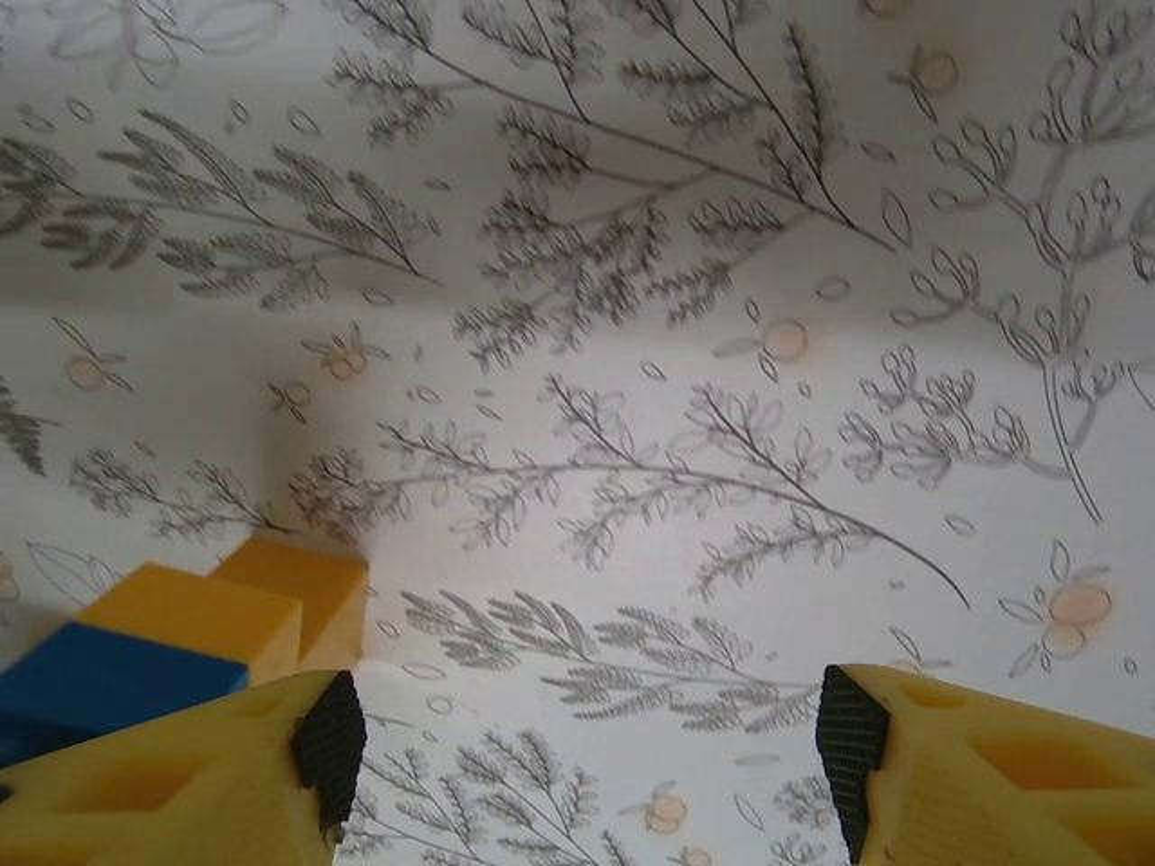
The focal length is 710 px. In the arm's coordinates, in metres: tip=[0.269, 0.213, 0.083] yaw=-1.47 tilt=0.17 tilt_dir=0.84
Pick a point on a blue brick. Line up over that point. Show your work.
Blue brick: at (91, 684)
Spot straight below the gripper: (622, 491)
Offset right in the picture ≈ -0.083 m
Offset up in the picture ≈ -0.011 m
Picture right, in the arm's axes = (cos(yaw), sin(yaw)) = (cos(-1.47), sin(-1.47)) = (0.101, -0.995)
Picture up, in the arm's axes = (-sin(yaw), cos(yaw)) = (0.995, 0.101)
Move = offset right × picture right + offset up × picture up = -0.083 × (0.101, -0.995) + (-0.011) × (0.995, 0.101) = (-0.019, 0.081) m
New position = tip + move = (0.269, 0.213) + (-0.019, 0.081) = (0.250, 0.294) m
Length of the move = √((-0.019)² + 0.081²) = 0.083 m
Lined up before moving (within 0.02 m)? 0.083 ≥ 0.02, so no
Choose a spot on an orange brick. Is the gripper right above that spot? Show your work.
Orange brick: at (166, 605)
Spot straight below the gripper: (622, 491)
Offset right in the picture ≈ -0.083 m
Offset up in the picture ≈ -0.008 m
Picture right, in the arm's axes = (cos(yaw), sin(yaw)) = (cos(-1.47), sin(-1.47)) = (0.101, -0.995)
Picture up, in the arm's axes = (-sin(yaw), cos(yaw)) = (0.995, 0.101)
Move = offset right × picture right + offset up × picture up = -0.083 × (0.101, -0.995) + (-0.008) × (0.995, 0.101) = (-0.016, 0.082) m
New position = tip + move = (0.269, 0.213) + (-0.016, 0.082) = (0.253, 0.295) m
Length of the move = √((-0.016)² + 0.082²) = 0.084 m
Lined up (within 0.02 m)? 0.084 ≥ 0.02, so no
